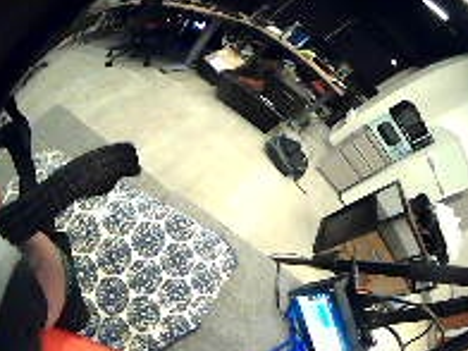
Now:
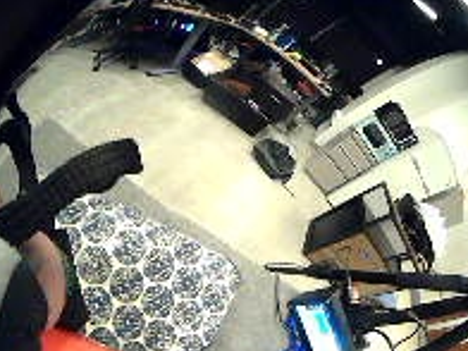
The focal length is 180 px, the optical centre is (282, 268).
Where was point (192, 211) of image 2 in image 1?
[202, 204]
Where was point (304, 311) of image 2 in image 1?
[305, 301]
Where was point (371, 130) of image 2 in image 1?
[385, 128]
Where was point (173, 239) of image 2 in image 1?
[165, 214]
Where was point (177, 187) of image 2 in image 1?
[188, 179]
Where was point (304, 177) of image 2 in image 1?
[317, 175]
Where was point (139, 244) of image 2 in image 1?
[129, 215]
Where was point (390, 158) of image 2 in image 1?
[404, 158]
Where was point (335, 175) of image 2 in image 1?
[349, 173]
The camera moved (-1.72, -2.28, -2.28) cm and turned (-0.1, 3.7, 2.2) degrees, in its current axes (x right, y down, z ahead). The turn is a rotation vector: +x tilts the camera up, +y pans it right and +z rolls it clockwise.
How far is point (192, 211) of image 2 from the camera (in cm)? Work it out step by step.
Match in image 1: (202, 204)
Lens distortion: too large to triangulate
Depth by eye ≈ 86.1 cm
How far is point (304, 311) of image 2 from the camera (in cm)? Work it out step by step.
Match in image 1: (305, 301)
Lens distortion: small
Without the rotation = (305, 301) rotated by (0.1, -3.7, -2.2) degrees = (294, 300)
Disparity in y = 300 − 311 = -11 px
Pixels from centre = 300 − 268 = 32 px
Depth = (focal length × move down − pixels from centre × move ahead) / disparity = (180 × (-2.28) − 32 × (-2.28)) / (-11) = (-410.4 − (-72.96)) / (-11) = -337.44 / (-11) = 30.7 cm
